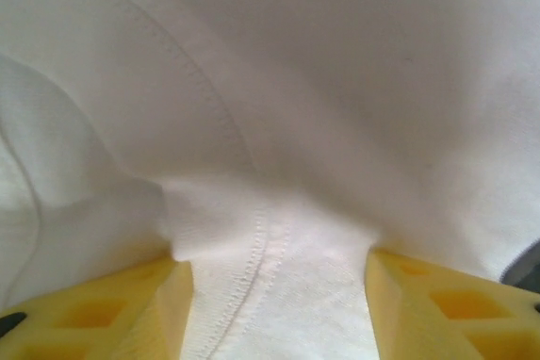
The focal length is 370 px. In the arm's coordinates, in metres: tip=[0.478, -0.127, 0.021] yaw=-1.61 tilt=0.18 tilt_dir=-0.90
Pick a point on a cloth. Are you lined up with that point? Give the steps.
Cloth: at (269, 95)
Spot straight below the gripper: (276, 263)
Gap right in the picture ≈ -0.001 m
Gap up in the picture ≈ 0.045 m
Picture right, in the arm's axes = (cos(yaw), sin(yaw)) = (cos(-1.61), sin(-1.61)) = (-0.039, -0.999)
Picture up, in the arm's axes = (-sin(yaw), cos(yaw)) = (0.999, -0.039)
Move = gap right × picture right + gap up × picture up = -0.001 × (-0.039, -0.999) + 0.045 × (0.999, -0.039) = (0.045, -0.001) m
Goal = tip + move = (0.478, -0.127) + (0.045, -0.001) = (0.523, -0.128) m
Distance to move = √(0.045² + (-0.001)²) = 0.045 m
Lined up (within 0.02 m)? 0.045 ≥ 0.02, so no
